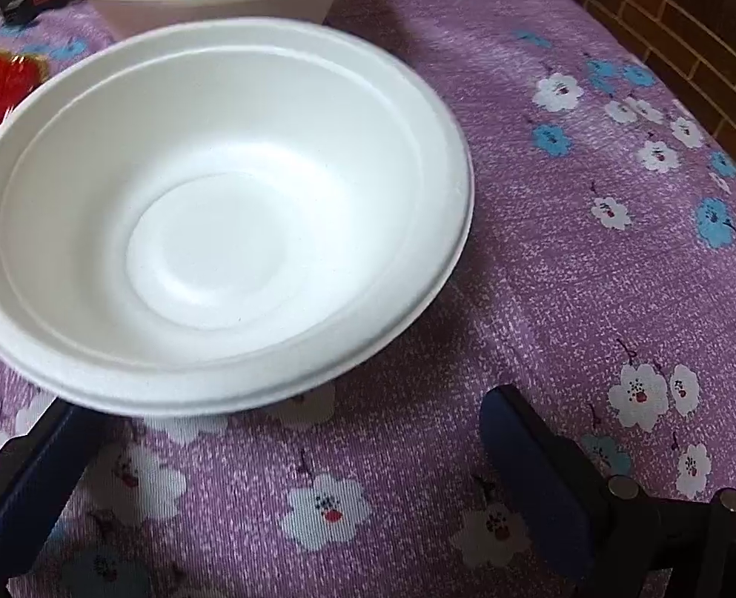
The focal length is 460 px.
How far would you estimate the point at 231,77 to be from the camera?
0.136 meters

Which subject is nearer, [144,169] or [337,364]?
[337,364]

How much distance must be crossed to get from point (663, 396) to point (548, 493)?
84 millimetres

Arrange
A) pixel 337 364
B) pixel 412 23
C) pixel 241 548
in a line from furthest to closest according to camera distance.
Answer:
pixel 412 23 → pixel 241 548 → pixel 337 364

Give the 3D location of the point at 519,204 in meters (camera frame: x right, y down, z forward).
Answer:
(0.059, -0.035, 0.166)

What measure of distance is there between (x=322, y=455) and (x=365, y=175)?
78 mm

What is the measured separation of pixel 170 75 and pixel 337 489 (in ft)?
0.455

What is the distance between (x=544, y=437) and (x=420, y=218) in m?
0.056

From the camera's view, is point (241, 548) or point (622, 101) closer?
point (241, 548)

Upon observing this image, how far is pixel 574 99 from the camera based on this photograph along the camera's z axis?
0.202 m

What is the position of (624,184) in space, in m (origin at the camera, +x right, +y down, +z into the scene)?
(0.122, -0.049, 0.183)

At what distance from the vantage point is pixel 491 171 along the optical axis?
173 millimetres

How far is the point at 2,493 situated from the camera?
0.188ft

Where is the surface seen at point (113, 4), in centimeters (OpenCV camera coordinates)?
(-8.9, -10.8, 12.1)

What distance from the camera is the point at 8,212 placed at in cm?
9.2

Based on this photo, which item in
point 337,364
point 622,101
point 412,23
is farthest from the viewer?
point 412,23

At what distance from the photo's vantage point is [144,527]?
0.307 ft

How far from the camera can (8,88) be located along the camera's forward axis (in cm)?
13.8

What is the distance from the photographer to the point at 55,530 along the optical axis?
87 millimetres

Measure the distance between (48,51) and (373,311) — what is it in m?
0.256

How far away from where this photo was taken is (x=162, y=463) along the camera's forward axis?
0.103 meters

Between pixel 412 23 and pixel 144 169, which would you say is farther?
pixel 412 23

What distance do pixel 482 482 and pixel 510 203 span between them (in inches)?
4.00
